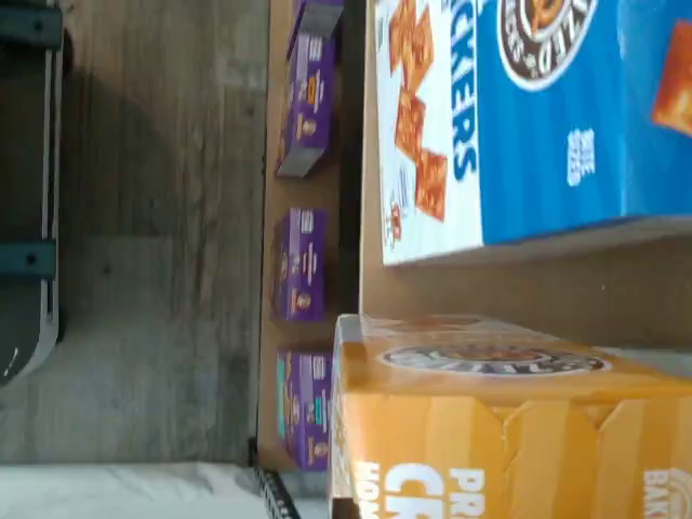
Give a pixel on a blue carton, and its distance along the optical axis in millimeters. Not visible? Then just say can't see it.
(562, 109), 176 mm

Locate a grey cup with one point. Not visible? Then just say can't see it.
can't see it

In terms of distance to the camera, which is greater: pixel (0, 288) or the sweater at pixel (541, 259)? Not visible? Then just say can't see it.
can't see it

